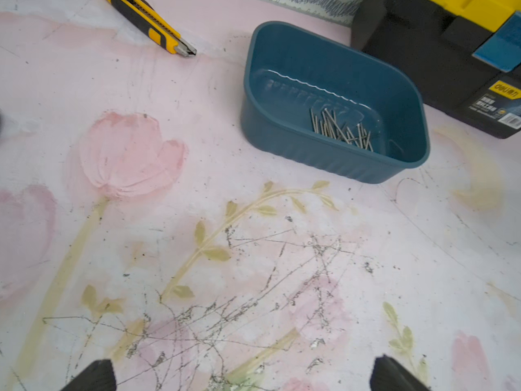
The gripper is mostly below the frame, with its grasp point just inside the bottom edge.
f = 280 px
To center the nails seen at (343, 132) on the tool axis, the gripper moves 14.8 cm to the right and 1.3 cm up.
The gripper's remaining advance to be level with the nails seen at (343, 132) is 34.8 cm.
